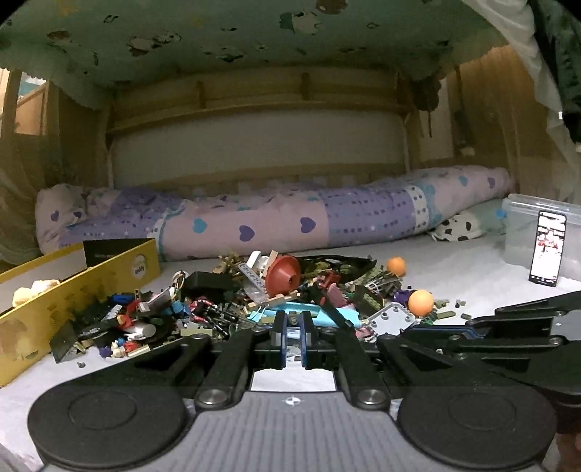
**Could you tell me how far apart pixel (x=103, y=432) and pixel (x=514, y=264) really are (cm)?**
About 75.5 centimetres

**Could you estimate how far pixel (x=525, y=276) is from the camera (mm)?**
About 441 millimetres

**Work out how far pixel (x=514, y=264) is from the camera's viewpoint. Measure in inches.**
About 20.0 inches

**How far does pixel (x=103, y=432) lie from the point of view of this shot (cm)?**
About 3.6 centimetres

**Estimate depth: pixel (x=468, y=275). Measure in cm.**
About 49.4 centimetres

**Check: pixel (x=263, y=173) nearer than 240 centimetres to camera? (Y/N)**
Y

